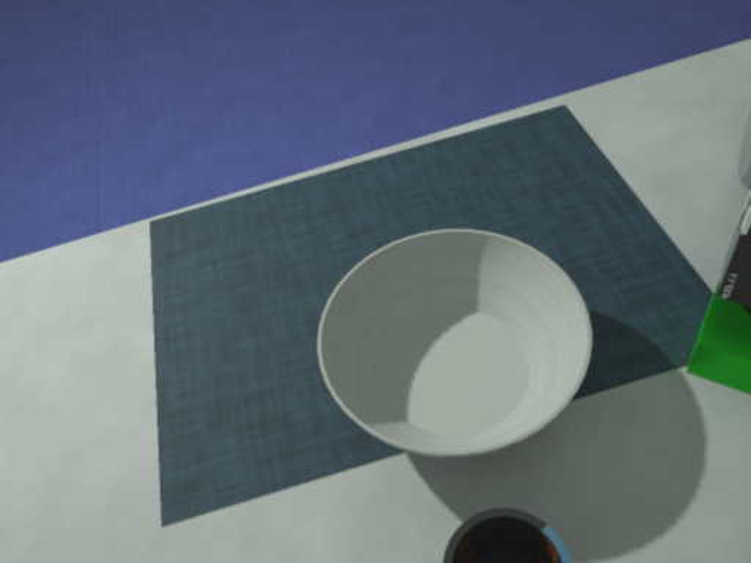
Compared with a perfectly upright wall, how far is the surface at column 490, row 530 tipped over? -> 1 deg
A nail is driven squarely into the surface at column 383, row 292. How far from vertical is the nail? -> 54 deg
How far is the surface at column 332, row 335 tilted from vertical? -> 23 deg
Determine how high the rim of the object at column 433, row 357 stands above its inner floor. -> 3.8 cm
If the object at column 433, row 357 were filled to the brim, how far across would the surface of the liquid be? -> 13.1 cm
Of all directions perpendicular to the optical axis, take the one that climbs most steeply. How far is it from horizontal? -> 40 deg
